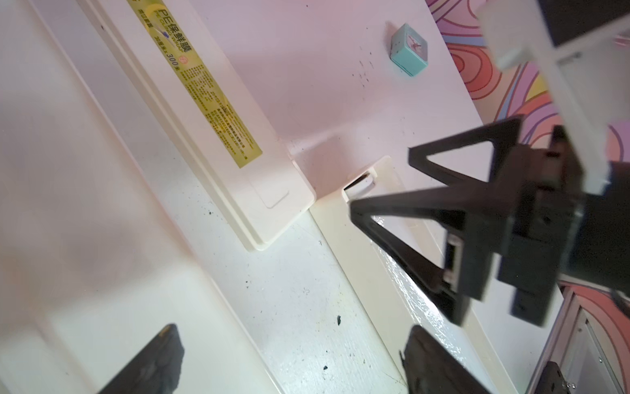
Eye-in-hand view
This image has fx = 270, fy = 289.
Q: distance between the spot at <392, 342> and the spot at <376, 383> in inches? Reply in plain English. Just about 1.7 inches.
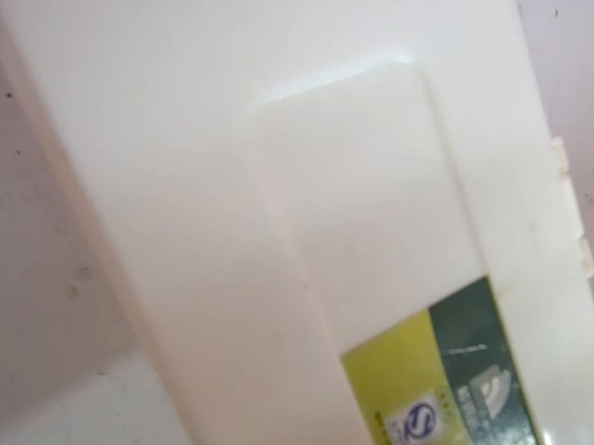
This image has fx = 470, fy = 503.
Q: distance between the spot at <393, 137> and the spot at <473, 55> in inches? Reply in plain English. Just about 0.9 inches.
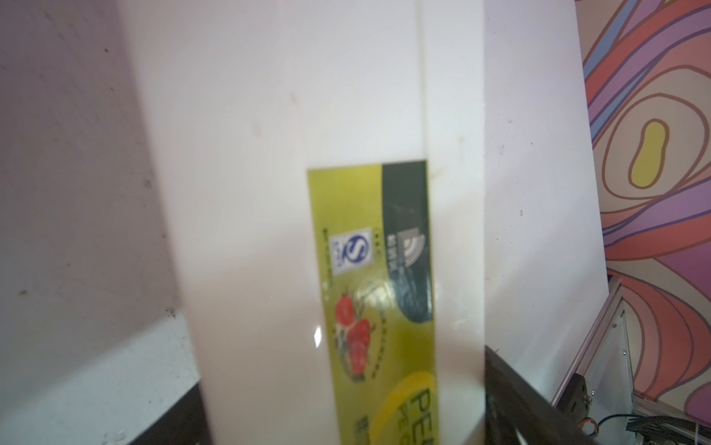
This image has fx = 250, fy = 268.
Q: distance between the spot at <444, 168> and the spot at <148, 228> in inches? Reply in plain English. Just about 4.8 inches.
